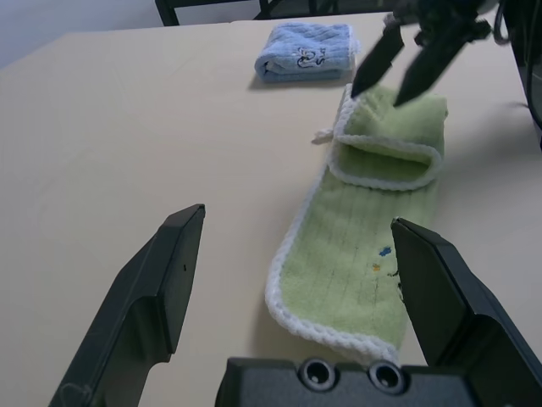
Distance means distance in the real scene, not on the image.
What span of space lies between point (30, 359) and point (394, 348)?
0.887 feet

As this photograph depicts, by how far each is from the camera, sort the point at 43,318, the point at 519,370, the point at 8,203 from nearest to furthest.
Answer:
the point at 519,370, the point at 43,318, the point at 8,203

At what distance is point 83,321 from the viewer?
27.5cm

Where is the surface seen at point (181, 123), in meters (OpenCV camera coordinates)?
(-0.122, -0.112, 0.456)

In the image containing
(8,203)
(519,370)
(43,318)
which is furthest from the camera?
(8,203)

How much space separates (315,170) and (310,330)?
185 millimetres

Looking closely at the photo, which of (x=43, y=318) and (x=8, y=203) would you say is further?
(x=8, y=203)

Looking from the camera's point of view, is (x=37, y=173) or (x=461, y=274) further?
(x=37, y=173)

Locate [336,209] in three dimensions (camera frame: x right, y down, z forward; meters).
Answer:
(0.062, 0.003, 0.318)

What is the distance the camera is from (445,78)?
1.457ft

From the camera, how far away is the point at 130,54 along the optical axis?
0.64 metres

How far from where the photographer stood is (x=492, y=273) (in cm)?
25.7

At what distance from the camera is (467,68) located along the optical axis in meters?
0.45

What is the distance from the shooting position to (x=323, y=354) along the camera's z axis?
0.768ft

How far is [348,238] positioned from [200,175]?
184 mm

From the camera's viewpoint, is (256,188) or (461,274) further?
(256,188)

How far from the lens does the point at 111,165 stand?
0.41 metres

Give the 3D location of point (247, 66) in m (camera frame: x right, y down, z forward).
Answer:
(-0.037, -0.222, 0.533)

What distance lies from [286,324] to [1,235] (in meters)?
0.33

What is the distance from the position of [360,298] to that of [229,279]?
109mm

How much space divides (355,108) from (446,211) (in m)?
0.15

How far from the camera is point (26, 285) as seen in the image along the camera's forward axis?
1.012 feet

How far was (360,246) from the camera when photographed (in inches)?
11.16
